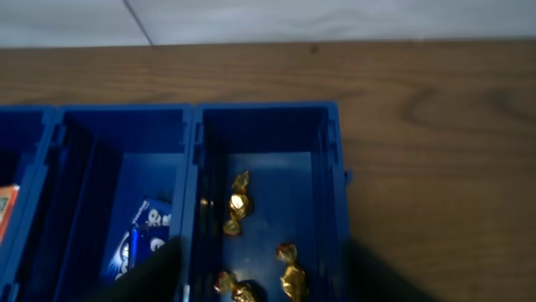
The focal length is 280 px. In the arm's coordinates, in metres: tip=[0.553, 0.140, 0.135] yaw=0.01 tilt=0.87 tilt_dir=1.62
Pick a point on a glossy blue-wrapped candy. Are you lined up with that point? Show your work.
Glossy blue-wrapped candy: at (143, 231)
Spot straight below the gripper: (273, 250)
Gap right in the picture ≈ -0.098 m
Gap up in the picture ≈ 0.010 m
Picture right, in the arm's axes = (cos(yaw), sin(yaw)) = (cos(0.01), sin(0.01)) = (1.000, 0.010)
Picture up, in the arm's axes = (-sin(yaw), cos(yaw)) = (-0.010, 1.000)
Move = gap right × picture right + gap up × picture up = -0.098 × (1.000, 0.010) + 0.010 × (-0.010, 1.000) = (-0.098, 0.009) m
Target = tip + move = (0.553, 0.140) + (-0.098, 0.009) = (0.455, 0.149) m
Distance to move = √((-0.098)² + 0.009²) = 0.098 m
Lined up (within 0.02 m)? 0.098 ≥ 0.02, so no
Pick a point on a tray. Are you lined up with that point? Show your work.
Tray: at (194, 168)
Spot straight below the gripper: (273, 250)
Gap right in the picture ≈ -0.051 m
Gap up in the picture ≈ 0.047 m
Picture right, in the arm's axes = (cos(yaw), sin(yaw)) = (cos(0.01), sin(0.01)) = (1.000, 0.010)
Picture up, in the arm's axes = (-sin(yaw), cos(yaw)) = (-0.010, 1.000)
Move = gap right × picture right + gap up × picture up = -0.051 × (1.000, 0.010) + 0.047 × (-0.010, 1.000) = (-0.051, 0.046) m
Target = tip + move = (0.553, 0.140) + (-0.051, 0.046) = (0.502, 0.186) m
Distance to move = √((-0.051)² + 0.046²) = 0.069 m
Lined up (within 0.02 m)? 0.069 ≥ 0.02, so no
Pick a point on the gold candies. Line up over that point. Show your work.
Gold candies: at (237, 205)
Spot straight below the gripper: (273, 250)
Gap right in the picture ≈ -0.031 m
Gap up in the picture ≈ 0.035 m
Picture right, in the arm's axes = (cos(yaw), sin(yaw)) = (cos(0.01), sin(0.01)) = (1.000, 0.010)
Picture up, in the arm's axes = (-sin(yaw), cos(yaw)) = (-0.010, 1.000)
Move = gap right × picture right + gap up × picture up = -0.031 × (1.000, 0.010) + 0.035 × (-0.010, 1.000) = (-0.031, 0.035) m
Target = tip + move = (0.553, 0.140) + (-0.031, 0.035) = (0.522, 0.175) m
Distance to move = √((-0.031)² + 0.035²) = 0.047 m
Lined up to begin with (within 0.02 m)? 0.047 ≥ 0.02, so no
